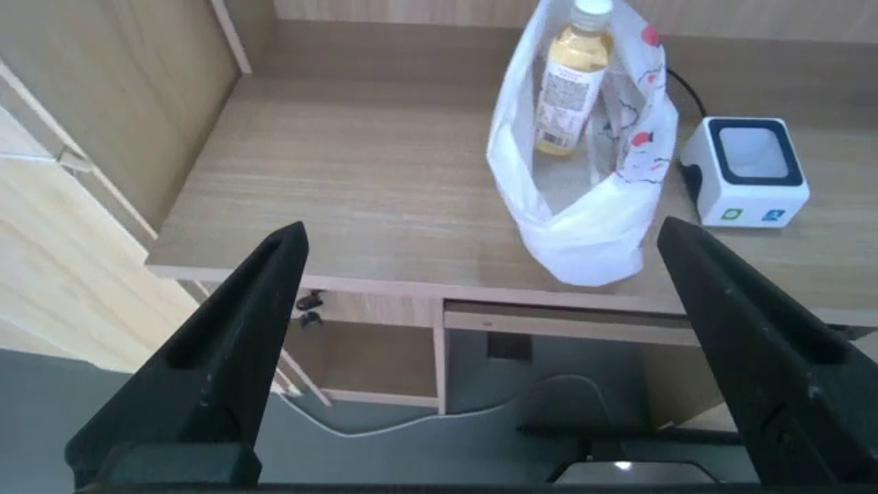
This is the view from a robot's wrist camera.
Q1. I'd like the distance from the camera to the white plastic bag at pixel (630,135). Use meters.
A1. 0.526 m

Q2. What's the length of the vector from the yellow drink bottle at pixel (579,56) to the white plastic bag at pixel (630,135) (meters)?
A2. 0.122 m

